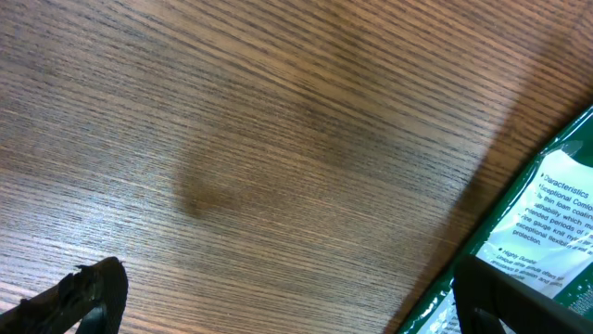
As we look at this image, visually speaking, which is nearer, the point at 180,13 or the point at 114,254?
the point at 180,13

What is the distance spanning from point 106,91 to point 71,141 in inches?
0.97

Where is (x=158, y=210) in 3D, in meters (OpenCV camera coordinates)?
(-0.058, 0.018, 0.124)

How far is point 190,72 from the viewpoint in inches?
4.24

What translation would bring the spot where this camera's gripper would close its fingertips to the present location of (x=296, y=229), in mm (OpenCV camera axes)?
(1, -7, 36)

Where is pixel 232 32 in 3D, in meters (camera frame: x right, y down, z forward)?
(-0.023, -0.047, 0.104)

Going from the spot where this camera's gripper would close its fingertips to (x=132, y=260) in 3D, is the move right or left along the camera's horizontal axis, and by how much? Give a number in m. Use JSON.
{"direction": "left", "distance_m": 0.046}

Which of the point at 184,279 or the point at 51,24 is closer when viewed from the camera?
the point at 51,24

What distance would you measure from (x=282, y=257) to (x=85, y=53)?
0.358 ft

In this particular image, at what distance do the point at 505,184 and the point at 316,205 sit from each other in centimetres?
8.4

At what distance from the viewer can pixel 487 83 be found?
11.6 centimetres

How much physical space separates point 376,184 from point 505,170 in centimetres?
5.7

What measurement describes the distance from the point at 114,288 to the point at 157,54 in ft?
0.25

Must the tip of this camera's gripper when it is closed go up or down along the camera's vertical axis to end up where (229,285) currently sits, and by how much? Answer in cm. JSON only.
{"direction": "down", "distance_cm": 2.1}

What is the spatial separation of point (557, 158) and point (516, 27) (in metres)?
0.06

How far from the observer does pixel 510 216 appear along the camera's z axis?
5.26 inches

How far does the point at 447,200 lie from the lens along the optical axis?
0.13 m

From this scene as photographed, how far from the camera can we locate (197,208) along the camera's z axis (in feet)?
0.41

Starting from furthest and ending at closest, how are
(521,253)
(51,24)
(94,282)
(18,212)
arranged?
(521,253)
(18,212)
(51,24)
(94,282)

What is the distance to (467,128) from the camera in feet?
0.40

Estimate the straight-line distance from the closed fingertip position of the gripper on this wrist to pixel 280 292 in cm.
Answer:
5.4

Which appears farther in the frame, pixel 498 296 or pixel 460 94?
pixel 460 94

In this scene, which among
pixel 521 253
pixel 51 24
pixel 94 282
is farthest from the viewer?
pixel 521 253

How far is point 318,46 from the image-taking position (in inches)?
4.25

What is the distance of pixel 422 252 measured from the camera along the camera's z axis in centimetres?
14.0

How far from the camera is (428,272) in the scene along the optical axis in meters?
0.14

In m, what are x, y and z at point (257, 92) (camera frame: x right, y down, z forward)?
(-0.015, -0.028, 0.112)
